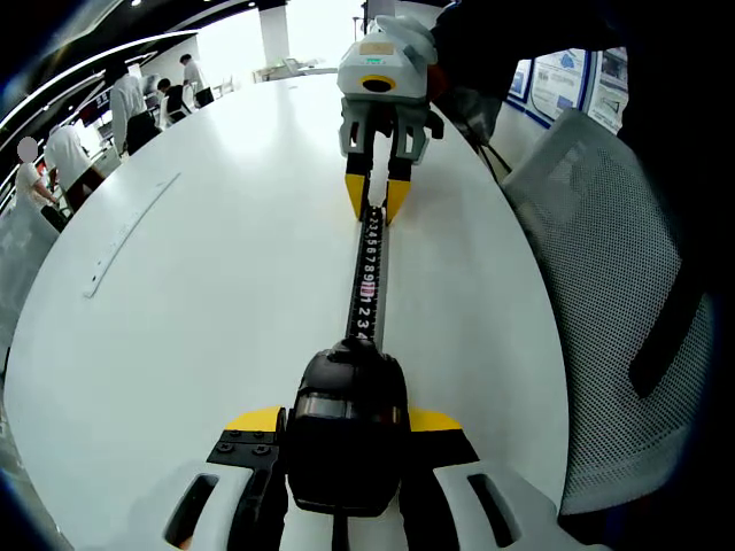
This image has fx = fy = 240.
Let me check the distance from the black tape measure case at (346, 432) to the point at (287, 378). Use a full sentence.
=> The real-world distance between the black tape measure case at (346, 432) and the point at (287, 378) is approximately 4.2 inches.
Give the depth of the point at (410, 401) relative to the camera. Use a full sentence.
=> The photo places the point at (410, 401) at a depth of 6.0 inches.
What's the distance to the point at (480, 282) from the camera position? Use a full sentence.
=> The camera's distance to the point at (480, 282) comes out to 8.0 inches.
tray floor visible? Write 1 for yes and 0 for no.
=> 0
